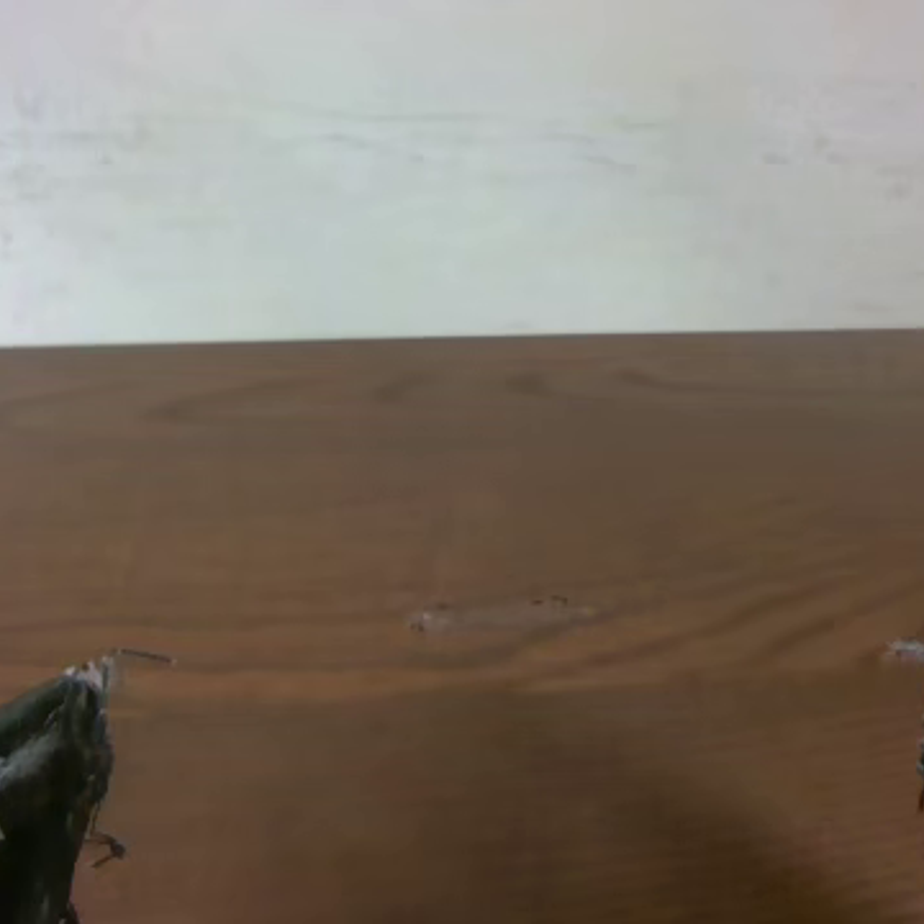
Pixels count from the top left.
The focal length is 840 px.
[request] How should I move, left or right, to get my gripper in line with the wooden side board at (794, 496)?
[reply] Right.
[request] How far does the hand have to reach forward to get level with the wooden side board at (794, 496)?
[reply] 0.337 m.
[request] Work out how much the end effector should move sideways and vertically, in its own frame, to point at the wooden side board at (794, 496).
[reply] Right 0.160 m / down 0.138 m.
